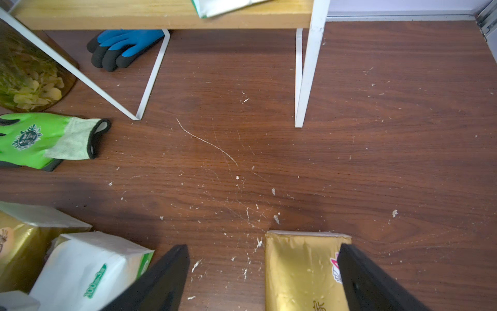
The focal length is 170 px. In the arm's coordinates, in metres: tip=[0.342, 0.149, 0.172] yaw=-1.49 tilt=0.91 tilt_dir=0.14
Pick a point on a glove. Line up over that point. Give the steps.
Glove: at (49, 138)
Spot straight below the gripper: (266, 252)
Gap right in the picture ~ -0.366 m
Gap up in the picture ~ 0.155 m
Picture right, in the arm's axes = (cos(yaw), sin(yaw)) = (cos(-1.49), sin(-1.49)) = (0.081, -0.997)
Picture up, in the arm's axes = (-sin(yaw), cos(yaw)) = (0.997, 0.081)
Move = gap right * picture right + gap up * picture up = -0.366 * (0.081, -0.997) + 0.155 * (0.997, 0.081) = (0.125, 0.377) m
New position = tip + move = (0.342, 0.149) + (0.125, 0.377) = (0.467, 0.526) m
Distance to move = sqrt(0.125**2 + 0.377**2) = 0.397 m
Lined up before the move (within 0.02 m)? 0.397 >= 0.02, so no
